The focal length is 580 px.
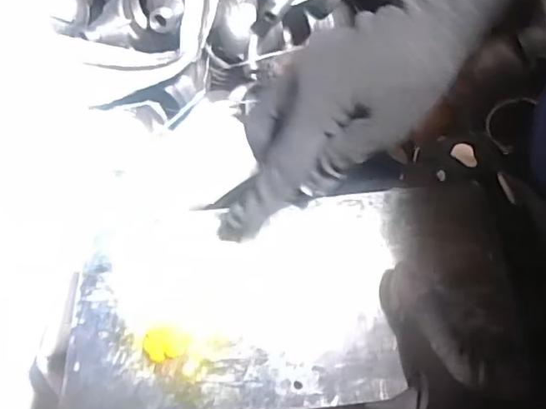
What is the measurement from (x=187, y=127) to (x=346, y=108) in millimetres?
440

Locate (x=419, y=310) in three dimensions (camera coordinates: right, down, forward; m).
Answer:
(0.077, 0.054, 0.295)

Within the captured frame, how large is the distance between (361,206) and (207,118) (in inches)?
15.89

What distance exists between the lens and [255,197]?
0.321 meters

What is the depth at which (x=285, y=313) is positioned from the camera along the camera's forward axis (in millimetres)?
328

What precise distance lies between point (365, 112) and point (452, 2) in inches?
2.85

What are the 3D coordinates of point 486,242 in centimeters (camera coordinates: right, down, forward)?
(12.8, 2.3, 33.3)

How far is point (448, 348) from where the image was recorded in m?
0.278

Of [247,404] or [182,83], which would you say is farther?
[182,83]

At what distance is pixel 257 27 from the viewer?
0.721 metres

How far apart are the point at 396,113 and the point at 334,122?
3.2 centimetres

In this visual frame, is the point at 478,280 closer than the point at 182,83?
Yes

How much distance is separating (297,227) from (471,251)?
10.4cm

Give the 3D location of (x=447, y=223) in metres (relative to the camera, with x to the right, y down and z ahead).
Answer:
(0.105, 0.012, 0.337)

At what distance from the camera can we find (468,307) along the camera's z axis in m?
0.308

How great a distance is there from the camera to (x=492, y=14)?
277 mm

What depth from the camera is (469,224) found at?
1.106 feet

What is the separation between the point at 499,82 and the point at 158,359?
48.4 cm

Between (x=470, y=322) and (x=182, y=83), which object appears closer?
(x=470, y=322)

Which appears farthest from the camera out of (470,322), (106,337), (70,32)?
(70,32)

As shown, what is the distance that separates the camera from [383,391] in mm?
298

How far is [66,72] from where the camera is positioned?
67.4 cm

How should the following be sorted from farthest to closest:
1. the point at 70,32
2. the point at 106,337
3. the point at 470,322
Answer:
the point at 70,32, the point at 106,337, the point at 470,322
